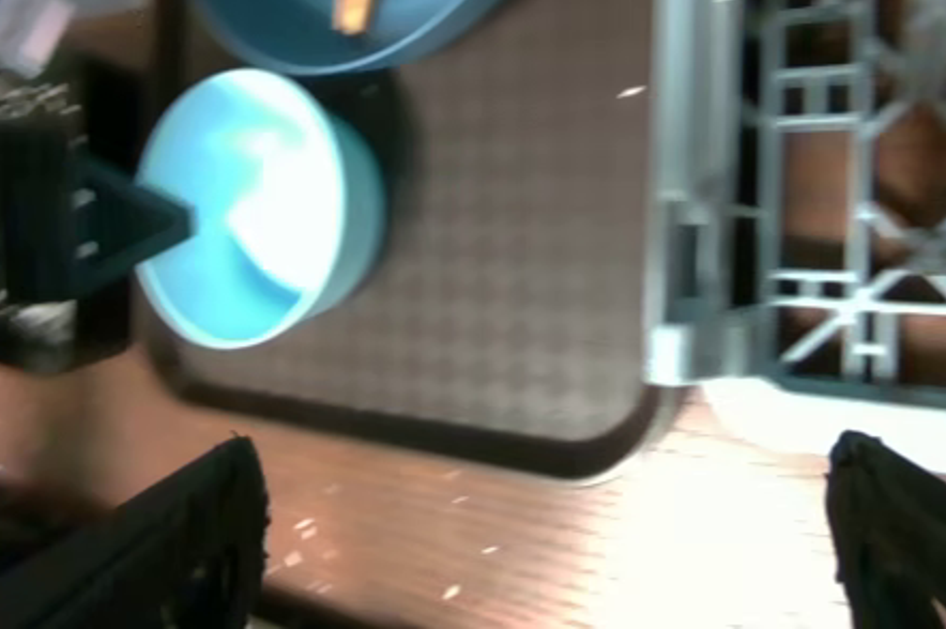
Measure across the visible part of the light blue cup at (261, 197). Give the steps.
Real span: about 12.0 cm
Edges: (259, 342), (264, 72)
Span in pixels = sqrt((264 - 259)^2 + (342 - 72)^2) = 270 px
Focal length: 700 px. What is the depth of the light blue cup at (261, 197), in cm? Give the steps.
Distance = focal length * real span / span in pixels = 700 * 12.0 / 270 = 31.1 cm
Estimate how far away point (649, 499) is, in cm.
26.7
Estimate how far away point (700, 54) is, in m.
0.165
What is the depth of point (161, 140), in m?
0.326
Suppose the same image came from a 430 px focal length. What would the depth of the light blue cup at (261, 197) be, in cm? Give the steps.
Distance = focal length * real span / span in pixels = 430 * 12.0 / 270 = 19.1 cm
